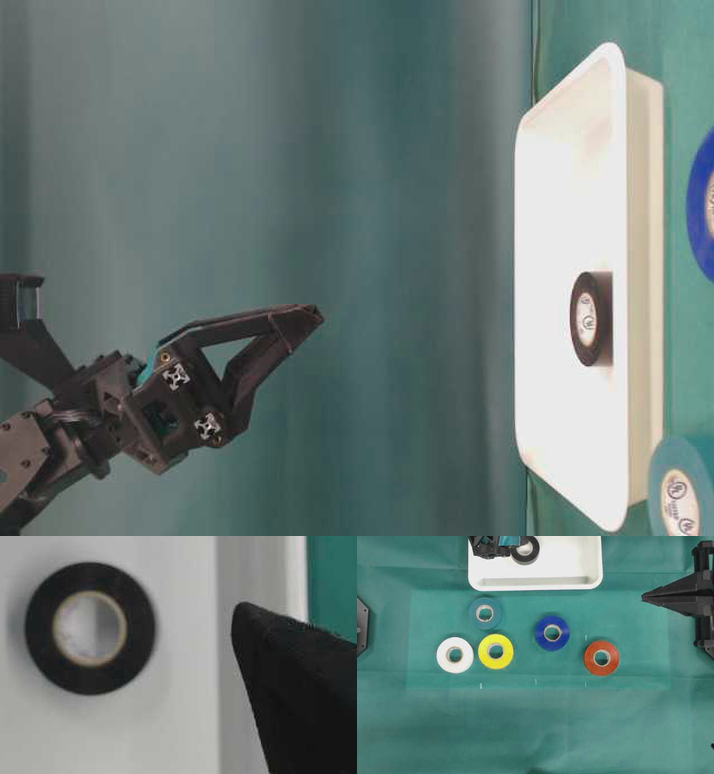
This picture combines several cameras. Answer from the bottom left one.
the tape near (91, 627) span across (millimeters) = 65
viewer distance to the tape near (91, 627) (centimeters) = 38
